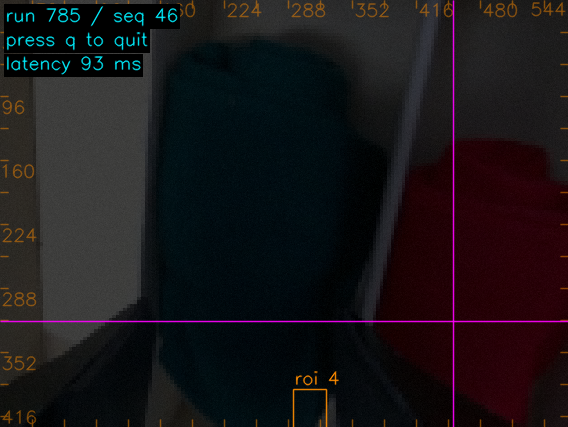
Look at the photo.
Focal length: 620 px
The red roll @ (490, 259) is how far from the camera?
13.3 centimeters
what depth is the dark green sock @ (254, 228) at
13.9 centimeters
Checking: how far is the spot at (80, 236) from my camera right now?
20.6 centimeters
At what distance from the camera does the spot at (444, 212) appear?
13.3 centimeters
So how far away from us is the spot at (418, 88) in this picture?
12.5 centimeters
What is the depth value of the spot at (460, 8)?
15.6 centimeters
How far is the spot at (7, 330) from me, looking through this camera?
20.2 centimeters
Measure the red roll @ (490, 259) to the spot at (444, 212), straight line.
1.4 centimeters
